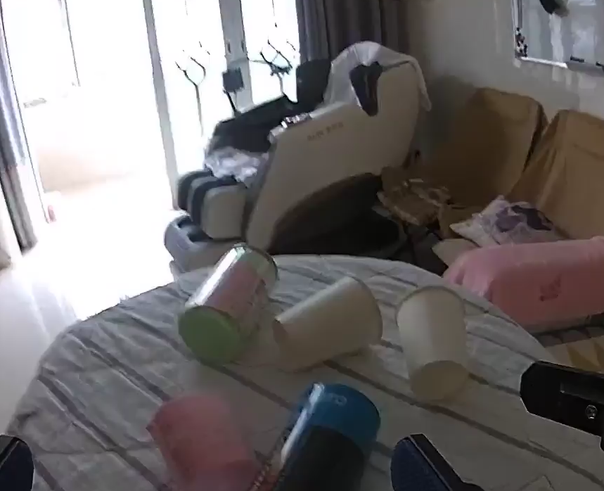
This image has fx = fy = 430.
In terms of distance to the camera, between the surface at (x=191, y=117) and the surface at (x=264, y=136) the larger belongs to the surface at (x=191, y=117).
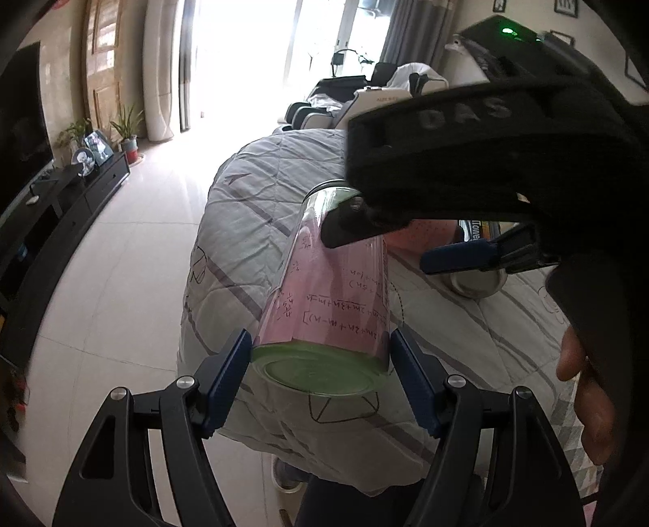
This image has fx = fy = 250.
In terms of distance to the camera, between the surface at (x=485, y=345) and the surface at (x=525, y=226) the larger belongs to the surface at (x=485, y=345).
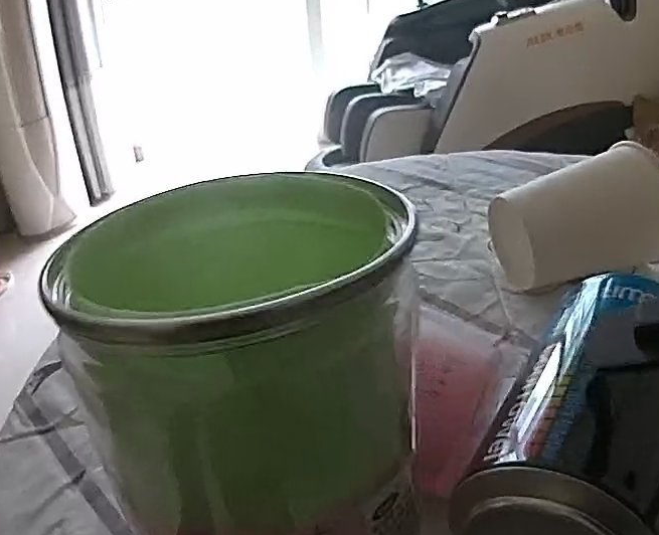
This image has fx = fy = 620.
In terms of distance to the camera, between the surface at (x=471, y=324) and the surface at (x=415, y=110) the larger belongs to the surface at (x=415, y=110).
